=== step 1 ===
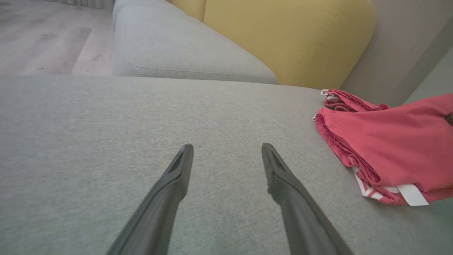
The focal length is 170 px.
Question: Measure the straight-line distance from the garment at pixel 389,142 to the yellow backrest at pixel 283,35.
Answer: 0.626 m

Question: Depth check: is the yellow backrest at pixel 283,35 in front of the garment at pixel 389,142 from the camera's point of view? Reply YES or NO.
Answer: NO

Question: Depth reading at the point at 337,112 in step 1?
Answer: 0.278 m

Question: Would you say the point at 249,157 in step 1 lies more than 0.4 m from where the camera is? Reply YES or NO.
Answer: NO

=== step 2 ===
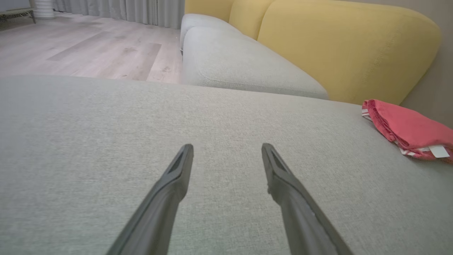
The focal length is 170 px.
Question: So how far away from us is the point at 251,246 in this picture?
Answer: 0.144 m

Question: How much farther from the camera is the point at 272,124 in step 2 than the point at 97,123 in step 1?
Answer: 0.113 m

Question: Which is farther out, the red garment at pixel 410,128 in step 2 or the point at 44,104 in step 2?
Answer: The red garment at pixel 410,128 in step 2

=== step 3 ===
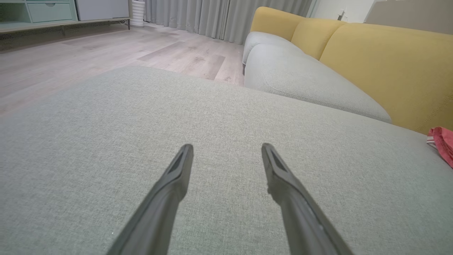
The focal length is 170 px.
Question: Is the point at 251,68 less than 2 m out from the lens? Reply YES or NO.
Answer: YES

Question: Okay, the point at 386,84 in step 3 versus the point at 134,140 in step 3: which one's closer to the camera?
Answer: The point at 134,140 in step 3

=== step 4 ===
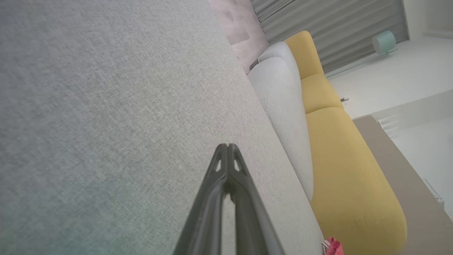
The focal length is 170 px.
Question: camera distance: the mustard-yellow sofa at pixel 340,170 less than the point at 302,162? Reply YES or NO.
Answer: NO

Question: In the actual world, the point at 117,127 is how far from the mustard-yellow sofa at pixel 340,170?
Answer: 1.088 m

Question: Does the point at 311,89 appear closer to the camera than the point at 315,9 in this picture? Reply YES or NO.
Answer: YES

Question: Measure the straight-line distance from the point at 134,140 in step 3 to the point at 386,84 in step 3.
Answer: 1.067 m

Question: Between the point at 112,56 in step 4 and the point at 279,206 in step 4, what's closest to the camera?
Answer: The point at 112,56 in step 4

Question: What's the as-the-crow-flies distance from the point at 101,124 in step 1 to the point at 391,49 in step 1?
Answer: 0.965 m

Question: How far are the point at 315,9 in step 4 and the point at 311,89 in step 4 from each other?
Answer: 1.813 m

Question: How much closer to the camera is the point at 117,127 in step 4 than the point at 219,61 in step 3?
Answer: 1.959 m

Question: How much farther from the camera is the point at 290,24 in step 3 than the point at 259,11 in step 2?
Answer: 0.935 m

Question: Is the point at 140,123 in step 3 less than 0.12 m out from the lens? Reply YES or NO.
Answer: NO

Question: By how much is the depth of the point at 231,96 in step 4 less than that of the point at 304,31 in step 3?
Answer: 1.772 m

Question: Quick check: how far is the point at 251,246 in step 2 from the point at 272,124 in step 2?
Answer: 0.192 m

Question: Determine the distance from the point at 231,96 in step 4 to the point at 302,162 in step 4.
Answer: 0.595 m

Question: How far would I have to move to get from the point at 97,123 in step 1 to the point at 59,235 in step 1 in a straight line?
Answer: 0.112 m

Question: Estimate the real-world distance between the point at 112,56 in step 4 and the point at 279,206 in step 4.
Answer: 0.297 m

